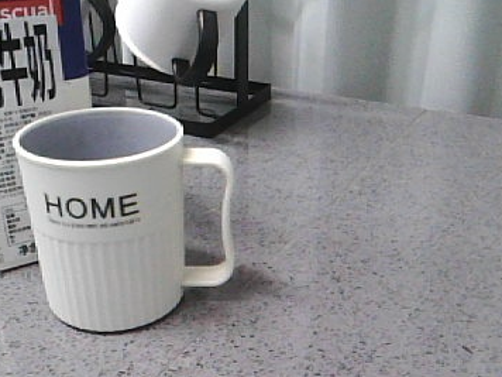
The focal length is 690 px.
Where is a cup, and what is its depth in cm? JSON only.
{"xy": [113, 216], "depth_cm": 32.2}
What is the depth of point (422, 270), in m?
0.41
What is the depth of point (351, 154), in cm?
57.0
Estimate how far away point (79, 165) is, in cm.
30.6
